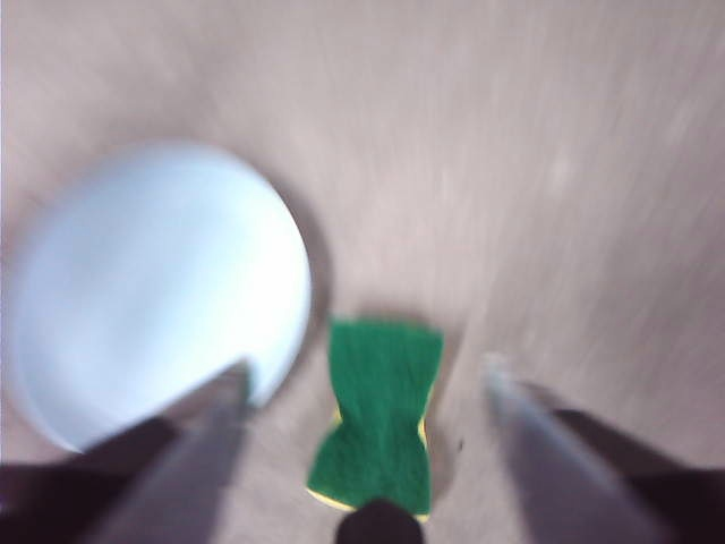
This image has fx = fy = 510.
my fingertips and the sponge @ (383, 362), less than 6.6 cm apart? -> No.
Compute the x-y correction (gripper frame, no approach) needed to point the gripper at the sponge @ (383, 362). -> Right by 0.7 cm / down by 7.6 cm.
